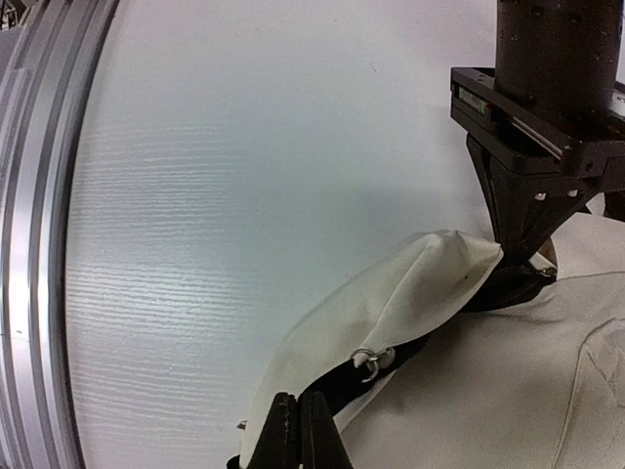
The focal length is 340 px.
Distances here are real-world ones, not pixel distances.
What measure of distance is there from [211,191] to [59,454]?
226mm

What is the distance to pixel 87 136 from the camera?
7.77 inches

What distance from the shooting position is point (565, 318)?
19.9 cm

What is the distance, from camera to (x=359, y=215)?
0.213m

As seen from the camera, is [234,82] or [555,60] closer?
[555,60]

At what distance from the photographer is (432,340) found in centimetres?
19.6

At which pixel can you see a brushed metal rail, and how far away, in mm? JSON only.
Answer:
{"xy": [39, 245], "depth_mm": 177}

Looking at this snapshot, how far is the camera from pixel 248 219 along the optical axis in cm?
20.5

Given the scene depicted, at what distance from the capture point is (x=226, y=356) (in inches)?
7.68

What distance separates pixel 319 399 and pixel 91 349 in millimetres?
180

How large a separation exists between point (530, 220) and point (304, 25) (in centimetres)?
20.6

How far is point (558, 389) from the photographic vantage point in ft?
0.622

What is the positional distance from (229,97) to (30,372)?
0.238 metres

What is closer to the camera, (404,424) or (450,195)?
(404,424)

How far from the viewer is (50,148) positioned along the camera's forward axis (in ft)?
0.603

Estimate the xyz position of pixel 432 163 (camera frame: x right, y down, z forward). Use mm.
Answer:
(89, -50, 222)

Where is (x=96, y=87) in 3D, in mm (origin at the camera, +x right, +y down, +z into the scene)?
(-156, -110, 201)

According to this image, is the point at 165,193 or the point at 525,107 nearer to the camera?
the point at 525,107
